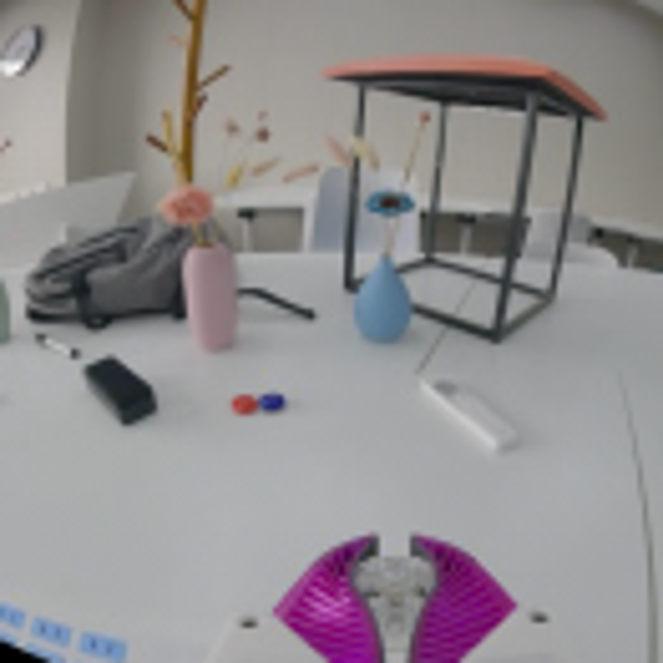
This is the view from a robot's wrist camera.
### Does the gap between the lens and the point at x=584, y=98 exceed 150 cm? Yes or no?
no

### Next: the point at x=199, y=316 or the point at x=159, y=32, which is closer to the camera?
the point at x=199, y=316

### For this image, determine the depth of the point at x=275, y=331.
72.4 cm

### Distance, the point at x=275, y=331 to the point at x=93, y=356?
30.8 cm

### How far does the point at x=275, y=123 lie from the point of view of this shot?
268.9 cm

